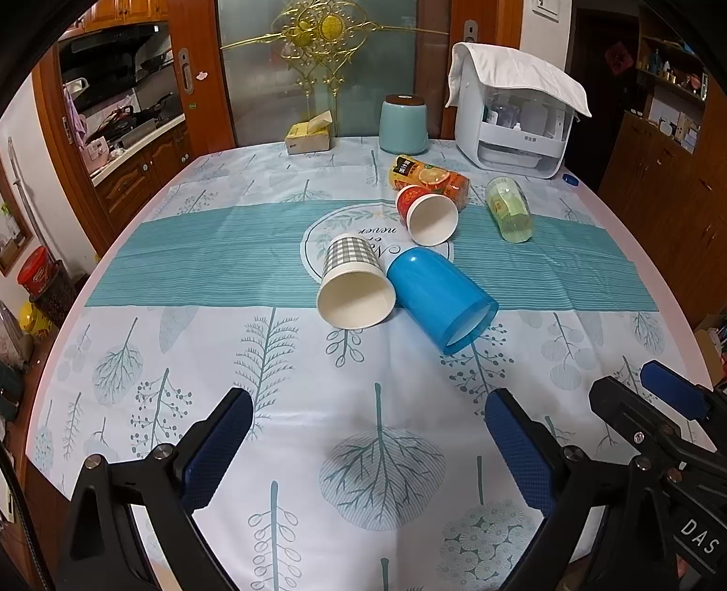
- am i right that point column 513, row 188 is further from camera than point column 243, row 340
Return a boolean.
= True
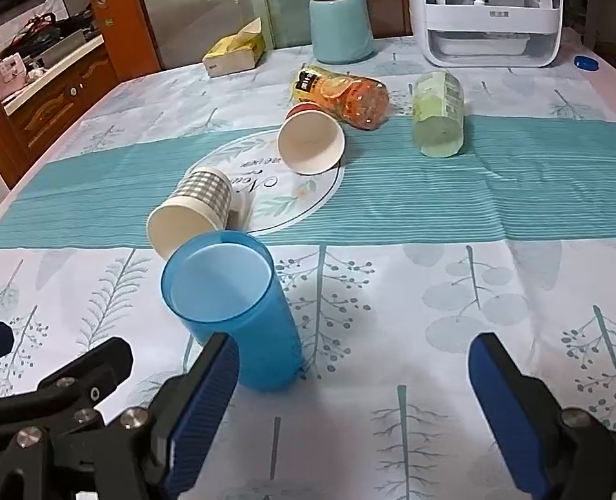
- am i right that point column 607, row 451 is further from camera than point column 500, row 482
Return a boolean.
= False
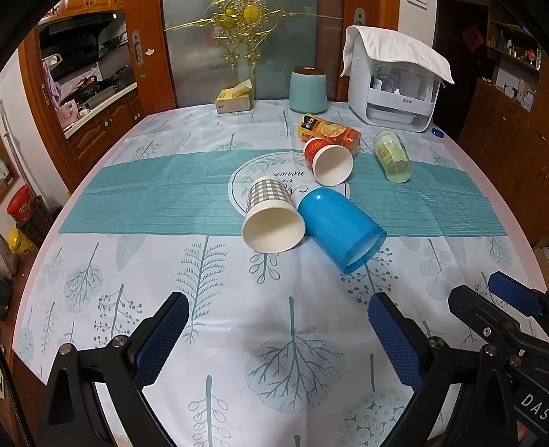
- am i right that point column 296, row 79 is further from camera than point column 433, row 244
Return a boolean.
= True
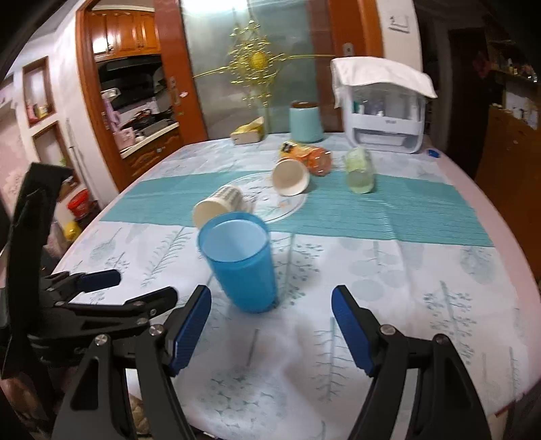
- am i right that point column 112, row 247 is further from camera than point column 297, row 261
Return a boolean.
= True
